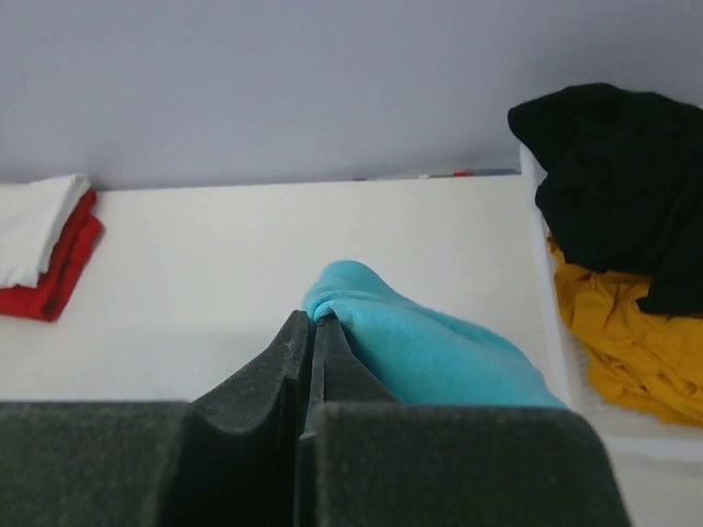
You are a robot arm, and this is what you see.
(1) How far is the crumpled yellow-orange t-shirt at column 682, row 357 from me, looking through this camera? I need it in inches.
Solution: About 18.0 in
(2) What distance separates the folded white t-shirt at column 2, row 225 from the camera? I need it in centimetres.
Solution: About 69.2 cm
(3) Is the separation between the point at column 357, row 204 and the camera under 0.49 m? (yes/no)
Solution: No
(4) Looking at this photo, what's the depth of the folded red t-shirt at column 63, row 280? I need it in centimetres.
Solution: About 66.9 cm
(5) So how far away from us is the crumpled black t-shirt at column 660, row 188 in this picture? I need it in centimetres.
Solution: About 46.3 cm
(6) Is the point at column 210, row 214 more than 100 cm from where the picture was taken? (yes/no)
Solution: No
